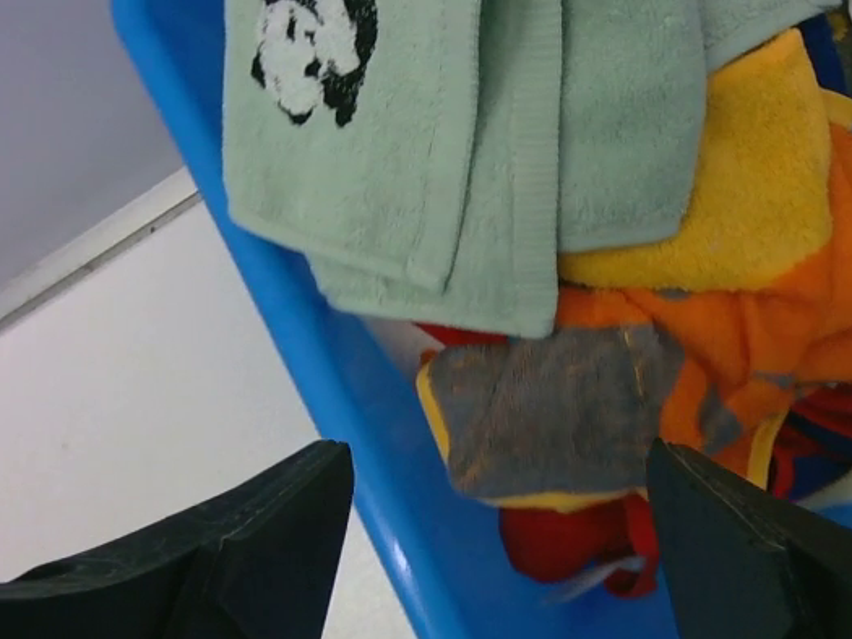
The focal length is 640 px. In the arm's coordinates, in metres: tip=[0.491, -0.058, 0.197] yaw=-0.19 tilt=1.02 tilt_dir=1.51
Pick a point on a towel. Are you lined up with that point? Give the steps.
Towel: at (328, 57)
Where the gripper would land, going straight down: (532, 452)
Gap right in the image ≈ -0.061 m
Gap up in the image ≈ 0.127 m
Image right, in the arm's axes = (cos(yaw), sin(yaw)) = (cos(-0.19), sin(-0.19)) = (0.982, -0.189)
Image up, in the arm's axes = (-sin(yaw), cos(yaw)) = (0.189, 0.982)
Move = gap right × image right + gap up × image up = -0.061 × (0.982, -0.189) + 0.127 × (0.189, 0.982) = (-0.036, 0.136) m
Goal = tip + move = (0.491, -0.058) + (-0.036, 0.136) = (0.455, 0.078) m
Distance to move = √((-0.036)² + 0.136²) = 0.141 m
Lined up (within 0.02 m)? 0.141 ≥ 0.02, so no
